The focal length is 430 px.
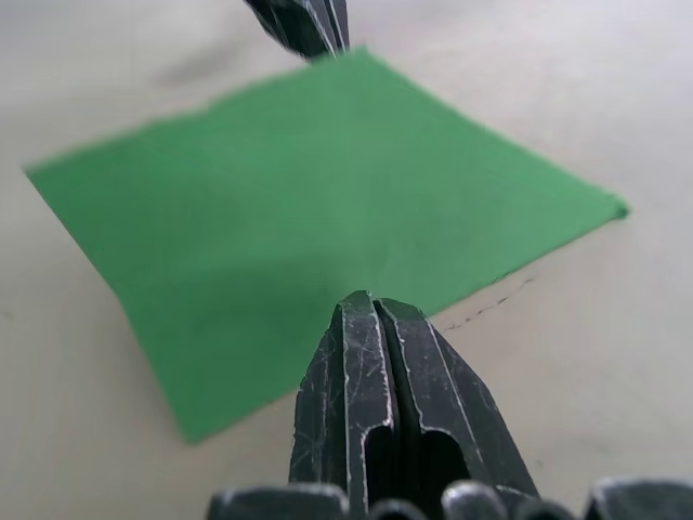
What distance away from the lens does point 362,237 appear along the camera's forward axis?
0.12 metres

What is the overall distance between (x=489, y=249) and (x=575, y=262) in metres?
0.03

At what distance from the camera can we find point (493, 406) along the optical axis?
0.205 feet

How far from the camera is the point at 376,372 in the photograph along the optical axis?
65 millimetres

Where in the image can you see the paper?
(315, 206)

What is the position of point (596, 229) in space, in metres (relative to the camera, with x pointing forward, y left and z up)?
(0.129, -0.076, 0.009)

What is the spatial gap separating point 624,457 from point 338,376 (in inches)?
2.99

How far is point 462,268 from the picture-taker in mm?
118

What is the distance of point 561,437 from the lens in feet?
0.32

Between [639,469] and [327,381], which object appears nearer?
[327,381]

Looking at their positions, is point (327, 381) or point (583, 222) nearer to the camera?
point (327, 381)

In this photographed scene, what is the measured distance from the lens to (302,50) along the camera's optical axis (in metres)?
0.13

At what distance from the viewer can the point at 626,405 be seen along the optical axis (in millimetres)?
101

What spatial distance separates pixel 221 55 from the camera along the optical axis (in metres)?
0.19

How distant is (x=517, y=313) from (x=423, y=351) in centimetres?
5.8

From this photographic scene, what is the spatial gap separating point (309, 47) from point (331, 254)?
64 mm

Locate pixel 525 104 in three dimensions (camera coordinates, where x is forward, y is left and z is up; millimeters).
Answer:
(160, -68, 58)

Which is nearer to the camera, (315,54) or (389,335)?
(389,335)
